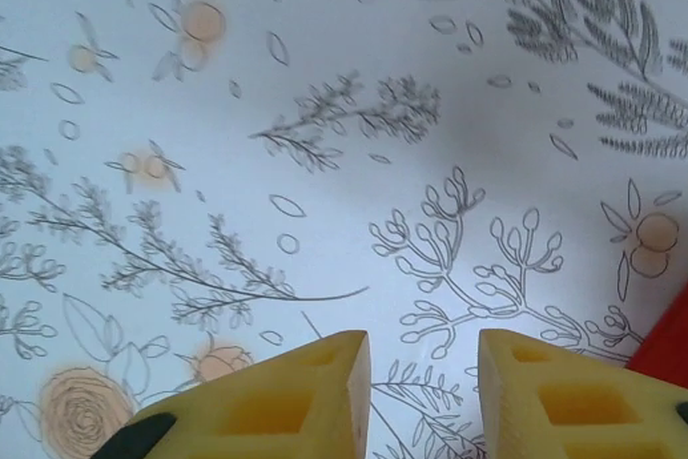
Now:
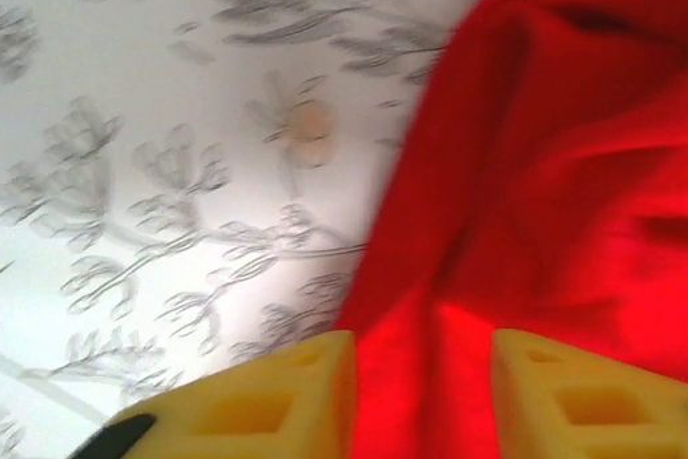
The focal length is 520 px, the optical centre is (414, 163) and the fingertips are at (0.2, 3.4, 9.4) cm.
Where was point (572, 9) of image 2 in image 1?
out of view
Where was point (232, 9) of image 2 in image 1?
[609, 115]
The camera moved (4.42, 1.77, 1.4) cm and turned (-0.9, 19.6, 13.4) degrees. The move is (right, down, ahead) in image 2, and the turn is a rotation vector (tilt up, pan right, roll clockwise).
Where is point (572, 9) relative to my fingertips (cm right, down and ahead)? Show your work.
Same point in image 1: out of view, so can't triangulate
Depth ≈ 13.5 cm
Right of the camera = (x - centre x) * depth / focal length = (572 - 414) * 13.5 / 520 = 4.1 cm
Down from the camera = (y - centre y) * depth / focal length = (9 - 163) * 13.5 / 520 = -4.0 cm
From the fingertips = (right, down, depth) - fingertips = (4.1, -4.0, 13.5) - (0.2, 3.4, 9.4) = (3.9, -7.4, 4.1) cm
Between the fingers? no
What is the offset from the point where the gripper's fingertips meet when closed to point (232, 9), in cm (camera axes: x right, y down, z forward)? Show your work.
Same point in image 1: (609, 115)
Lens distortion: small
With the camera's turn undone = (609, 115) rotated by (0.9, -19.6, -13.4) degrees = (408, 89)
Parallax in x = 408 - 232 = 176 px
Pixels from centre = 408 - 414 = -6 px
Depth = (focal length * move right - pixels from centre * move ahead) / parallax = (520 * 4.42 - (-6) * 1.4) / 176 = (2298.4 - (-8.4)) / 176 = 2306.8 / 176 = 13.1 cm
Right of the camera = (x - centre x) * depth / focal length = (232 - 414) * 13.1 / 520 = -4.6 cm
Down from the camera = (y - centre y) * depth / focal length = (9 - 163) * 13.1 / 520 = -3.9 cm
From the fingertips = (right, down, depth) - fingertips = (-4.6, -3.9, 13.1) - (0.2, 3.4, 9.4) = (-4.8, -7.3, 3.7) cm
Between the fingers? no
